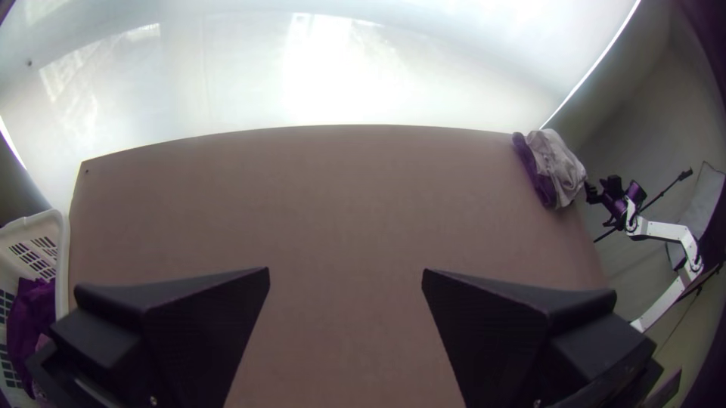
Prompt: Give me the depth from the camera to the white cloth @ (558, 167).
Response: approximately 49.7 cm

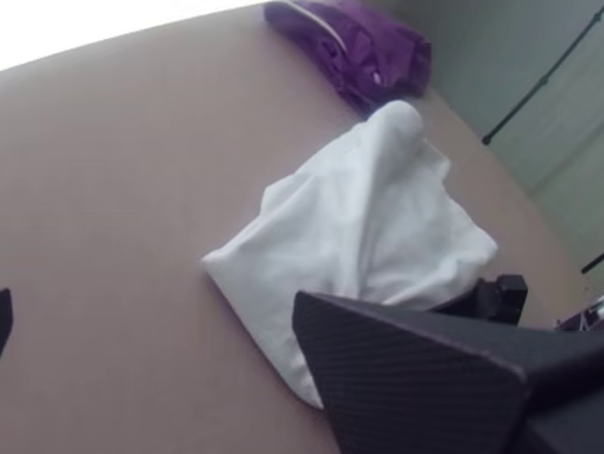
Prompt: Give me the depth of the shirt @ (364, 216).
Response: approximately 40.6 cm

